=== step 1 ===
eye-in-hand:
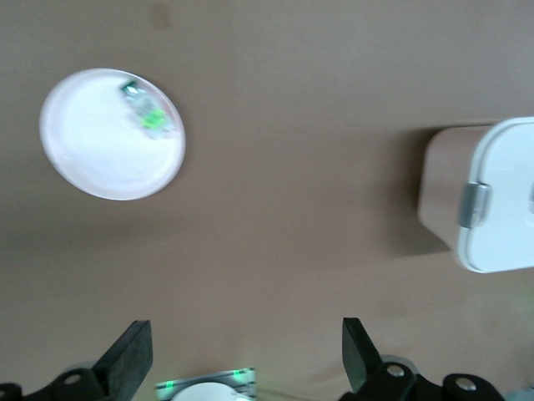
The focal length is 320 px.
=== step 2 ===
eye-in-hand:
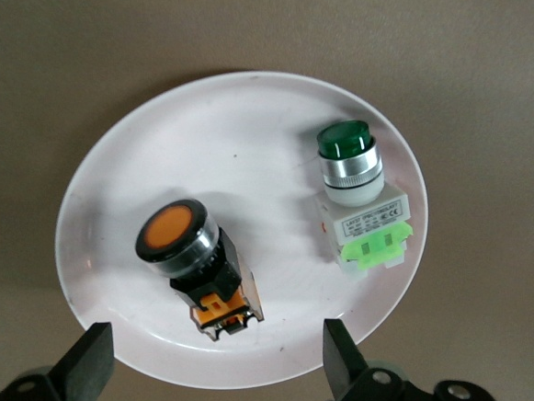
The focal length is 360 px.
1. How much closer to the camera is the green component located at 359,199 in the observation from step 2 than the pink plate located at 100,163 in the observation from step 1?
31.8 cm.
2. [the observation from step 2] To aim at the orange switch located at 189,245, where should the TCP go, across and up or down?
Left: 1.2 cm, up: 4.3 cm.
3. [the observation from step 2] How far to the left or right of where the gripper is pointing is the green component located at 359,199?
Right: 6.3 cm.
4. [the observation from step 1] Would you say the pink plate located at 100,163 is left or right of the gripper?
Left.
